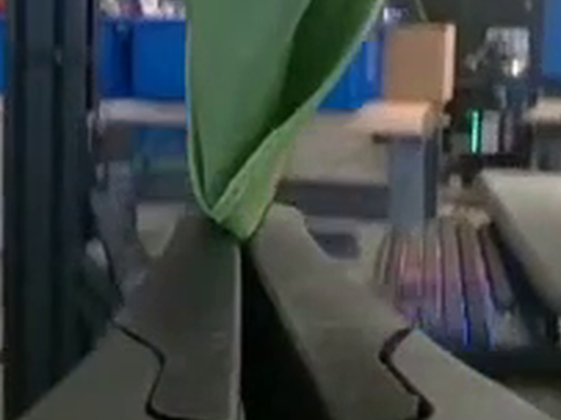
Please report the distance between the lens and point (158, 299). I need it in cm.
Relative to the camera, point (158, 299) sits at a depth of 8.1 centimeters.

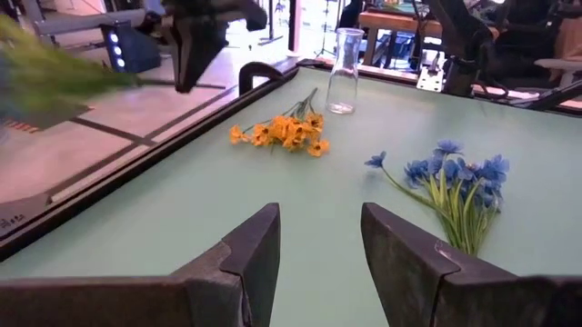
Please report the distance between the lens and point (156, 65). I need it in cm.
Relative to the camera, point (156, 65) sits at a depth of 327.7 centimeters.

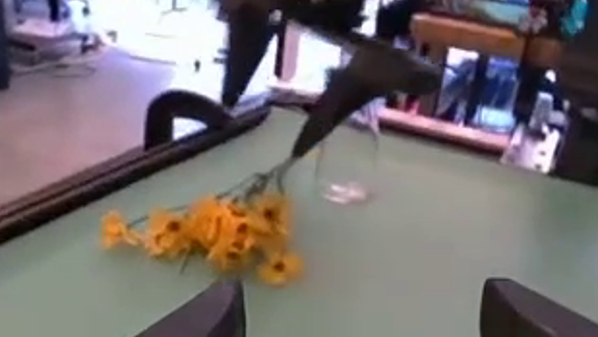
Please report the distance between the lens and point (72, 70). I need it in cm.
Relative to the camera, point (72, 70) sits at a depth of 395.6 centimeters.

